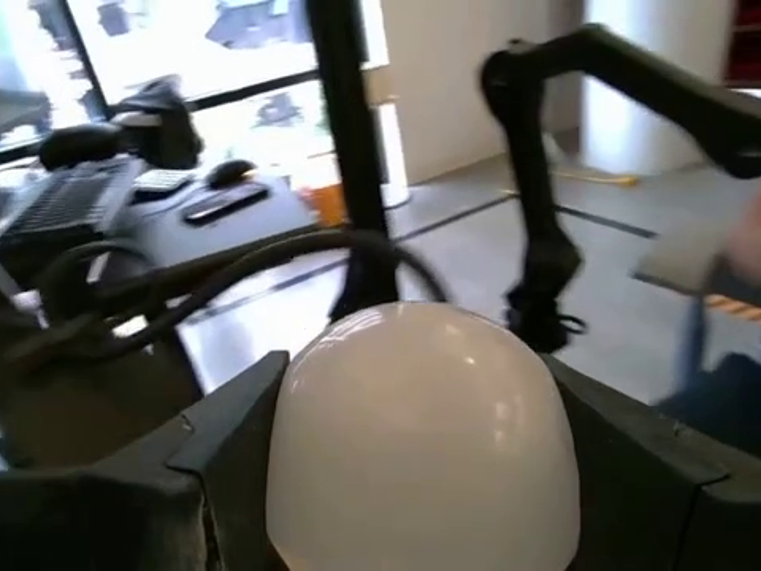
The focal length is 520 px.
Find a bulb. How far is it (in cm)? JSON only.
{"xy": [424, 478], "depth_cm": 7.8}
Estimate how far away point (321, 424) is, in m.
0.08
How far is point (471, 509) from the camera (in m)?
0.08
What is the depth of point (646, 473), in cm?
6.8
